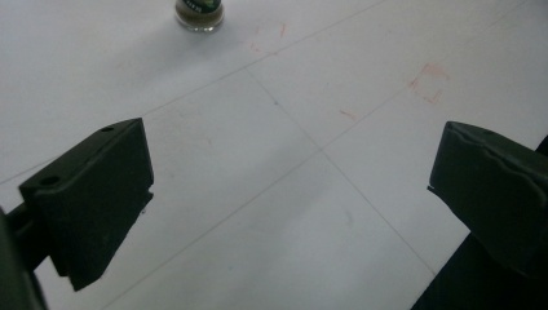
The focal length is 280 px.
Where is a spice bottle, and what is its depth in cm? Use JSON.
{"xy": [206, 20], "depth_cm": 23.1}
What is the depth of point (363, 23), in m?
0.276
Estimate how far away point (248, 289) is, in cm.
15.2
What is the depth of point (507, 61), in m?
0.287
